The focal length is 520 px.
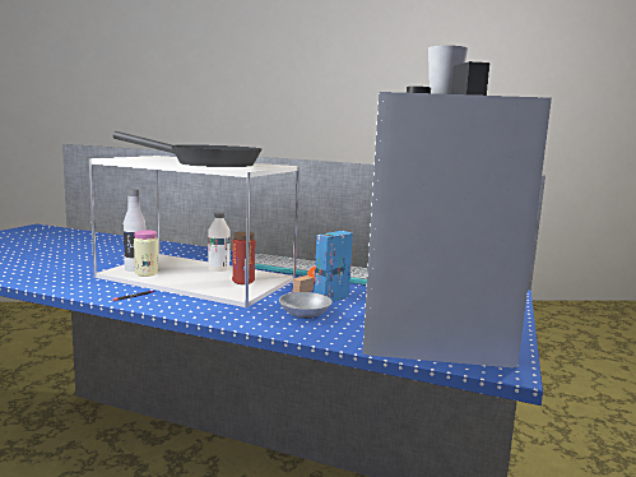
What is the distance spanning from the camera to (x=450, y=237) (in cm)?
96.4

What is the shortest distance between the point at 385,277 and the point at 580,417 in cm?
200.9

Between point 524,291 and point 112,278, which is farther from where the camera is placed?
point 112,278

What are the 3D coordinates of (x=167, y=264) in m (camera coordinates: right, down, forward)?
(-0.454, 0.079, 1.564)

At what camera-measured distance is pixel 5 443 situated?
2.094 metres

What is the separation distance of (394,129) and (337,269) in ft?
1.589

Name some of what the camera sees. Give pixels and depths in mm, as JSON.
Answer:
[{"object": "box", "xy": [470, 78], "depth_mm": 941}, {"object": "bottle", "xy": [131, 227], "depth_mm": 1449}, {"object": "bowl", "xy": [305, 302], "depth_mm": 1279}]

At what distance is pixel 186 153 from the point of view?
4.210ft

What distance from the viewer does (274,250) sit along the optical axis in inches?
77.04

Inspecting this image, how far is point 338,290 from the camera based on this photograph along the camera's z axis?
4.398ft

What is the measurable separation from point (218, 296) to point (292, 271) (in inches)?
12.52

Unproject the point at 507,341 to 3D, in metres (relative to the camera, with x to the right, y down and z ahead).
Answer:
(0.361, 0.195, 0.993)

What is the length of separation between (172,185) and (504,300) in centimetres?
146.4

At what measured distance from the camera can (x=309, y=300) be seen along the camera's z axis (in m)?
1.283

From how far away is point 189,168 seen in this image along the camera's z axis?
125.9 centimetres

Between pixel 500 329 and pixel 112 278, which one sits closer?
pixel 500 329

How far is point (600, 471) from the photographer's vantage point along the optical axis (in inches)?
82.16

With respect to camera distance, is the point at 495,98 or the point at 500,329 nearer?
the point at 495,98
